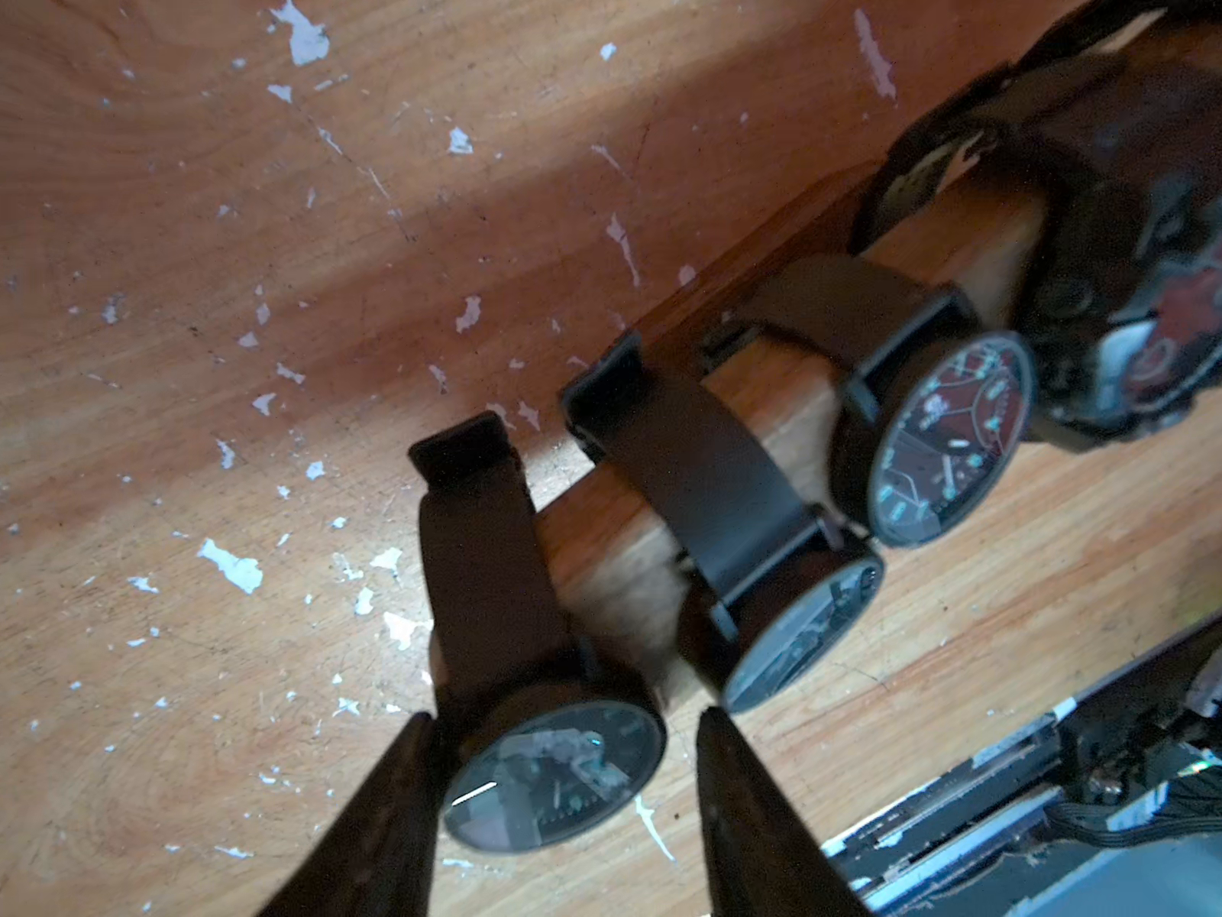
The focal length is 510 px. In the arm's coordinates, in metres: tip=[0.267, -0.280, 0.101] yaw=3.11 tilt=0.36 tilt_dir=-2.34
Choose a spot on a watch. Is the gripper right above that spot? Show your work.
Watch: at (553, 782)
Going straight down, the gripper lands at: (565, 734)
Offset right in the image: about -0.005 m
Offset up in the image: about 0.005 m (measured in the arm's xy plane; from this camera angle, the point appears below the landing spot)
Image right, in the arm's axes = (cos(yaw), sin(yaw)) = (cos(3.11), sin(3.11)) = (-1.000, 0.032)
Image up, in the arm's axes = (-sin(yaw), cos(yaw)) = (-0.032, -1.000)
Move = offset right * image right + offset up * image up = -0.005 * (-1.000, 0.032) + 0.005 * (-0.032, -1.000) = (0.005, -0.005) m
Target = tip + move = (0.267, -0.280) + (0.005, -0.005) = (0.272, -0.285) m
Length of the move = sqrt(0.005^2 + (-0.005)^2) = 0.007 m
Lined up (within 0.02 m)? 0.007 < 0.02, so yes
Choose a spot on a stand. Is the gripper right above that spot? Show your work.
Stand: at (608, 547)
Going straight down, the gripper lands at: (565, 734)
Offset right in the image: about 0.006 m
Offset up in the image: about 0.037 m
Image right, in the arm's axes = (cos(yaw), sin(yaw)) = (cos(3.11), sin(3.11)) = (-1.000, 0.032)
Image up, in the arm's axes = (-sin(yaw), cos(yaw)) = (-0.032, -1.000)
Move = offset right * image right + offset up * image up = 0.006 * (-1.000, 0.032) + 0.037 * (-0.032, -1.000) = (-0.007, -0.037) m
Target = tip + move = (0.267, -0.280) + (-0.007, -0.037) = (0.260, -0.317) m
Length of the move = sqrt((-0.007)^2 + (-0.037)^2) = 0.038 m
Lined up (within 0.02 m)? 0.038 >= 0.02, so no
